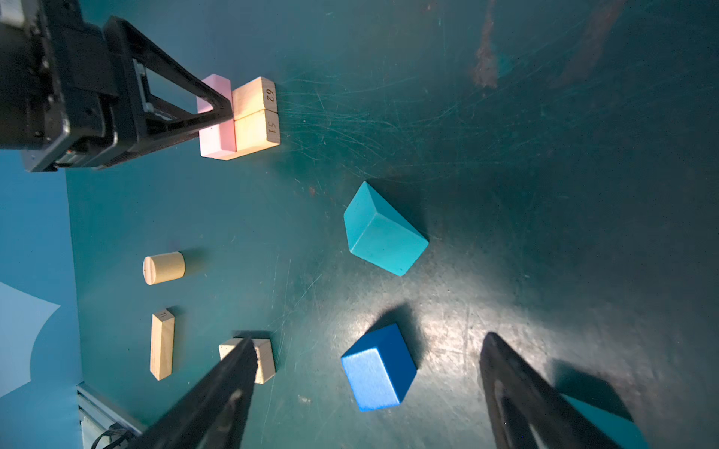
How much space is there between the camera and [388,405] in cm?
13.8

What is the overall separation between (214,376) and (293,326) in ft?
0.487

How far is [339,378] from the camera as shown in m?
0.191

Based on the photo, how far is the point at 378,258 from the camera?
152 mm

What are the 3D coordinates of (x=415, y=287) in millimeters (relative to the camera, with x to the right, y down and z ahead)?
(33, 48, 159)

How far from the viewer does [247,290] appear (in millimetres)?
242

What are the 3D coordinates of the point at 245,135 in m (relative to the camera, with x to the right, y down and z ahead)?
(-0.098, -0.056, 0.212)

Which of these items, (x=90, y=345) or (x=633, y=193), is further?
(x=90, y=345)

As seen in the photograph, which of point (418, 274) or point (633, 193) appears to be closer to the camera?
point (633, 193)

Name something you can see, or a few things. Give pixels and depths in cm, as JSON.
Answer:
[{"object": "blue cube", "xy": [379, 369], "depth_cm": 14.0}]

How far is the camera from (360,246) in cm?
14.7

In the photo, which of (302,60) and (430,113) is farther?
(302,60)

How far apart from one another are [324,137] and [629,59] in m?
0.165

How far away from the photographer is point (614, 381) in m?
0.114

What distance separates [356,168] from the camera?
177 millimetres

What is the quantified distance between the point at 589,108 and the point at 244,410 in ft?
0.599

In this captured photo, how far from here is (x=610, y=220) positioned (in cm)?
11.3

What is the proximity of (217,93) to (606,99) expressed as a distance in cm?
23.5
